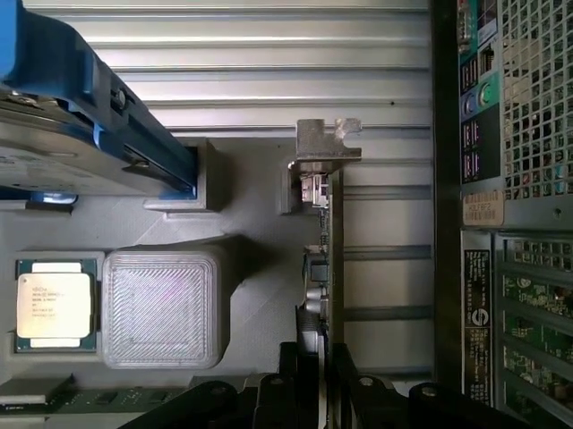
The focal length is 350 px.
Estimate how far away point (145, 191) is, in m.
0.193
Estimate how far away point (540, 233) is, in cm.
17.0
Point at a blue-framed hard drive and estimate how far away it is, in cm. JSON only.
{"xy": [81, 116], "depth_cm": 8.6}
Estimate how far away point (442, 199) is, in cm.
21.2
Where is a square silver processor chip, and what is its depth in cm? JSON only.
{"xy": [54, 303], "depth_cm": 20.2}
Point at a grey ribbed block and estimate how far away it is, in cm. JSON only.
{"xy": [161, 309], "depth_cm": 8.0}
